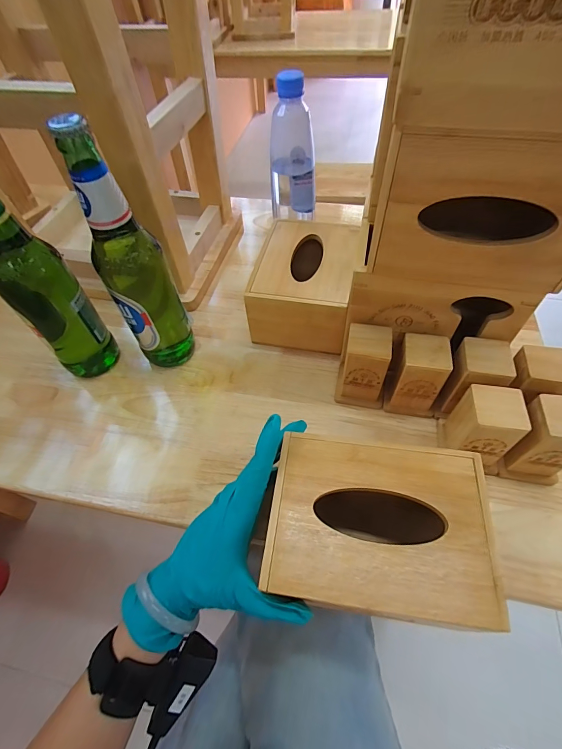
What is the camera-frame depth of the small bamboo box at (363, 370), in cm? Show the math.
Edges: (373, 325), (356, 406)
Actual span parallel to the image plane ≈ 9.2 cm
Span in the image = √((373 − 356)² + (406 − 325)²) = 83 px
Focal length ≈ 350 px
Depth = focal length × actual span / span in the image = 350 × 9.2 / 83 = 38.8 cm
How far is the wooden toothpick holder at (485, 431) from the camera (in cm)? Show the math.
Edges: (515, 388), (467, 451)
Actual span parallel to the image plane ≈ 7.6 cm
Span in the image = √((515 − 467)² + (451 − 388)²) = 79 px
Depth = focal length × actual span / span in the image = 350 × 7.6 / 79 = 33.7 cm
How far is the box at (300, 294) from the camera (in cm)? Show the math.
Edges: (315, 221), (287, 348)
Actual span parallel to the image plane ≈ 17.2 cm
Span in the image = √((315 − 287)² + (348 − 221)²) = 130 px
Depth = focal length × actual span / span in the image = 350 × 17.2 / 130 = 46.3 cm
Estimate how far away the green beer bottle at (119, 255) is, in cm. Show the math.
Edges: (48, 120), (187, 361)
Actual span parallel to the image plane ≈ 28.8 cm
Span in the image = √((187 − 48)² + (361 − 120)²) = 278 px
Depth = focal length × actual span / span in the image = 350 × 28.8 / 278 = 36.3 cm
